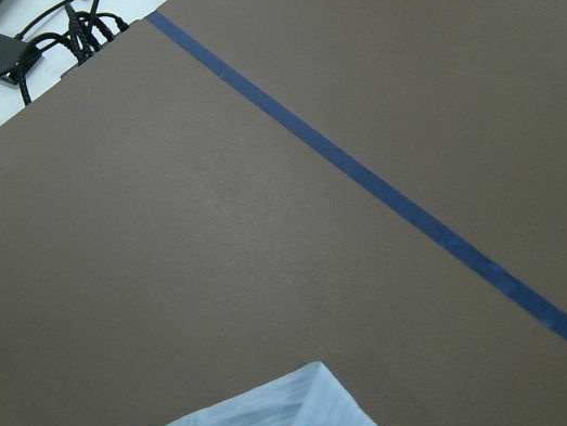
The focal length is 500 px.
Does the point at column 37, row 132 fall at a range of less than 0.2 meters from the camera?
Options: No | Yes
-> No
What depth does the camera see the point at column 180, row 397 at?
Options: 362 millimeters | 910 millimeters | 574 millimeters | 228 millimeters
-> 228 millimeters
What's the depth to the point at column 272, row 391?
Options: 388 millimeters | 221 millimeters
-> 221 millimeters
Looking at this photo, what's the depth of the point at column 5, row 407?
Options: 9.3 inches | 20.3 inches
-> 9.3 inches
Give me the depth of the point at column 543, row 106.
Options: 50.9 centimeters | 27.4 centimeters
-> 27.4 centimeters
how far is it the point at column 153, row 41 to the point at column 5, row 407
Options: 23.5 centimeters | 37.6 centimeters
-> 23.5 centimeters
